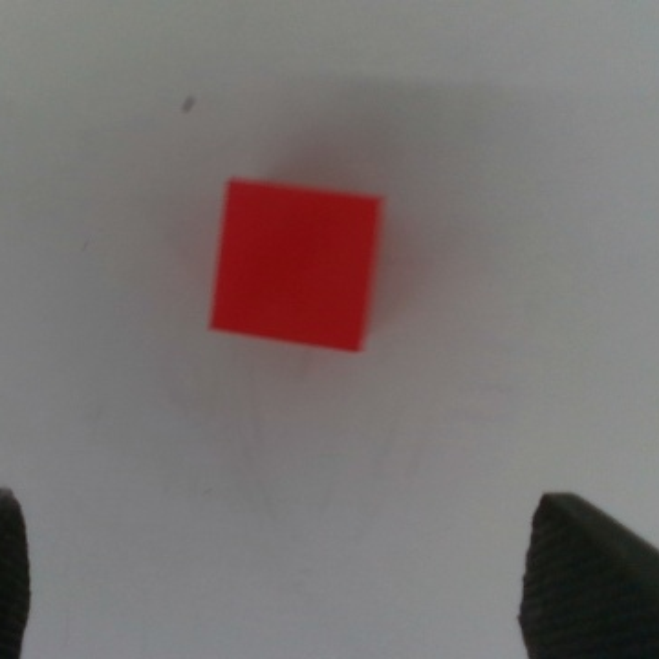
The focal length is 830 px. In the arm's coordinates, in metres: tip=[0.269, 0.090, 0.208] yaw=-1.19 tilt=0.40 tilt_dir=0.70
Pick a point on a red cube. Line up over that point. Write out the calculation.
Red cube: pixel (299, 260)
Spot straight below the gripper: (314, 433)
Gap right in the image ≈ -0.003 m
Gap up in the image ≈ 0.057 m
Image right, in the arm's axes = (cos(yaw), sin(yaw)) = (cos(-1.19), sin(-1.19)) = (0.372, -0.928)
Image up, in the arm's axes = (-sin(yaw), cos(yaw)) = (0.928, 0.372)
Move = gap right × image right + gap up × image up = -0.003 × (0.372, -0.928) + 0.057 × (0.928, 0.372) = (0.052, 0.024) m
New position = tip + move = (0.269, 0.090) + (0.052, 0.024) = (0.321, 0.114) m
Distance to move = √(0.052² + 0.024²) = 0.057 m
Lined up to begin with (within 0.02 m)? 0.057 ≥ 0.02, so no
